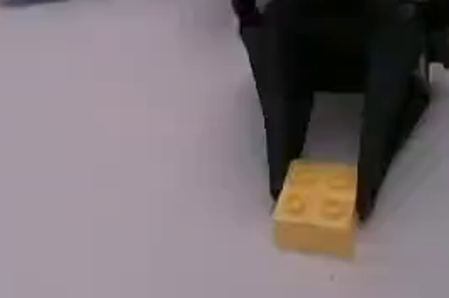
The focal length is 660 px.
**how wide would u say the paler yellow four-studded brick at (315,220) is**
That'd be about 0.033 m.

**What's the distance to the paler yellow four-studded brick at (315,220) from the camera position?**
I'd say 0.275 m.

